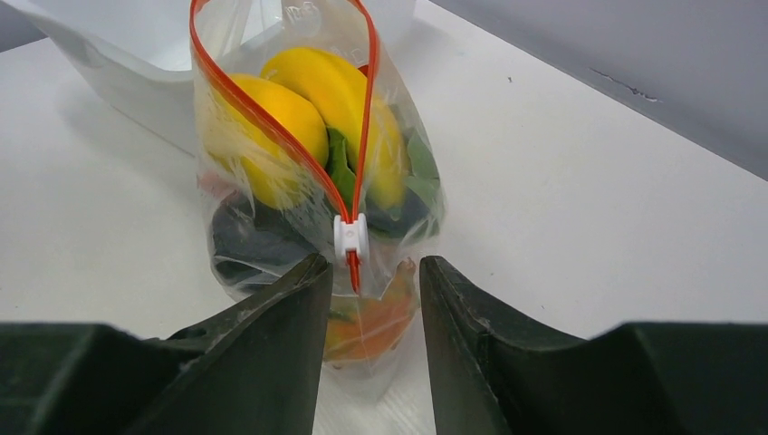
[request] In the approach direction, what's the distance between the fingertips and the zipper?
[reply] About 6.0 centimetres along the axis.
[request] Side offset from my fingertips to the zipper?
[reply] 5.1 centimetres to the left, more or less.
